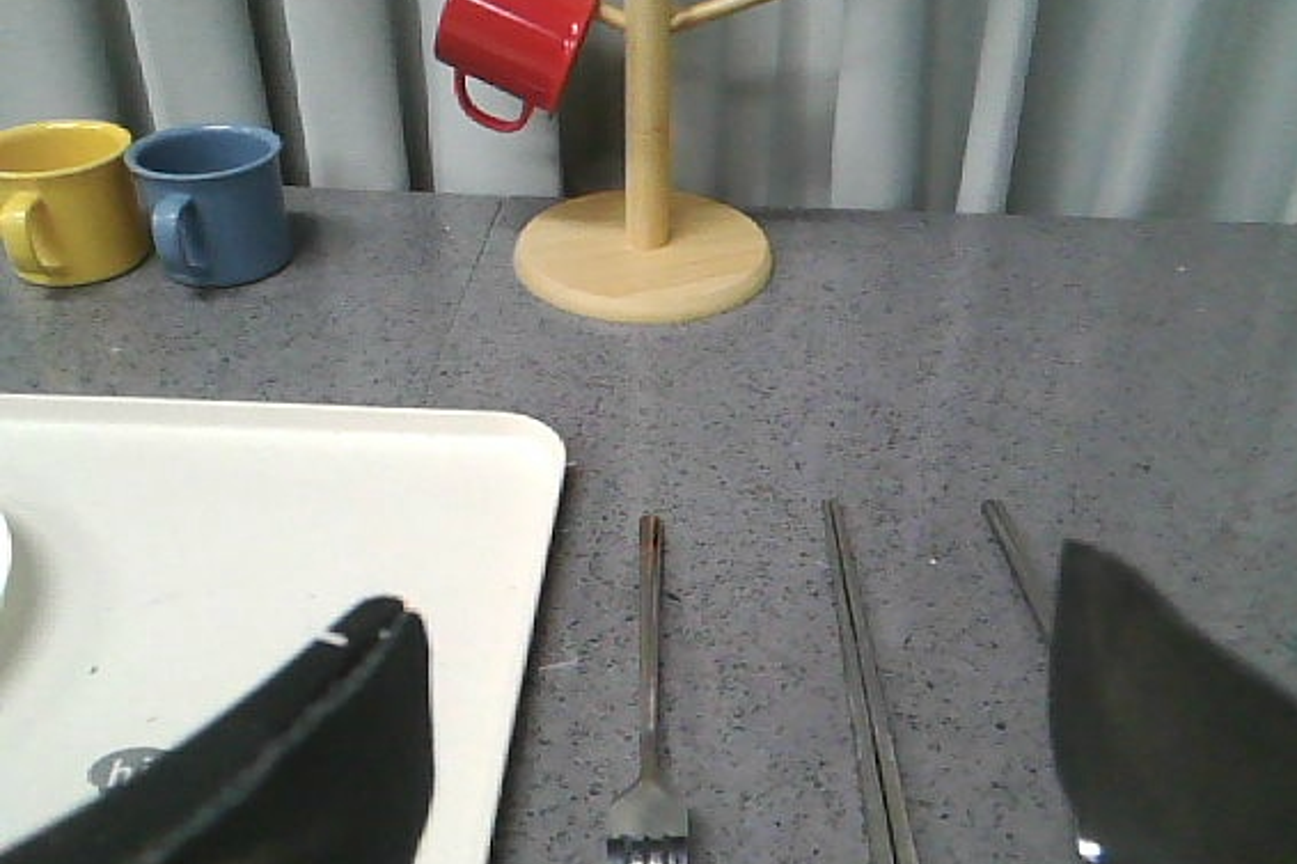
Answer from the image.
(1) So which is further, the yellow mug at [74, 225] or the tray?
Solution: It's the yellow mug.
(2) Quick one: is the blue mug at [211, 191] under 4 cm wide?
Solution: no
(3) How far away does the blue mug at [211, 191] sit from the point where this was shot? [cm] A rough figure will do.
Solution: The blue mug at [211, 191] sits about 58 cm away.
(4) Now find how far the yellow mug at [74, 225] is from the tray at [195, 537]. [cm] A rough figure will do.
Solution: That's roughly 24 cm.
